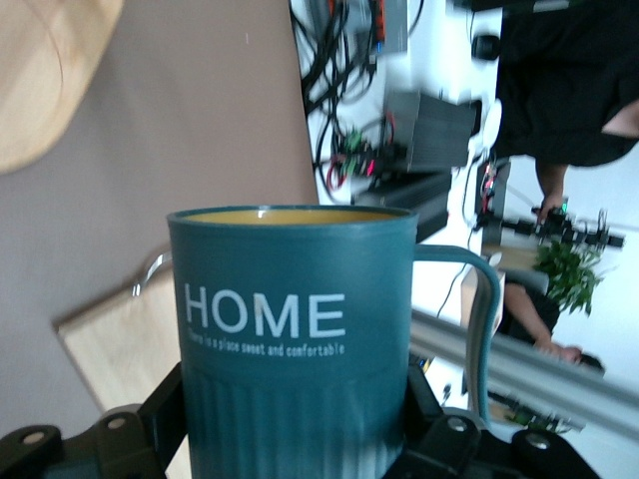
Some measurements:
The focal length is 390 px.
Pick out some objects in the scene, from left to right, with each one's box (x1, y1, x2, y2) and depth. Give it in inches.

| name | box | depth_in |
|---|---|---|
| wooden cutting board | [0, 0, 124, 174] | 10.2 |
| wooden cutting board | [57, 270, 191, 479] | 13.5 |
| gray metal box | [385, 91, 477, 173] | 25.8 |

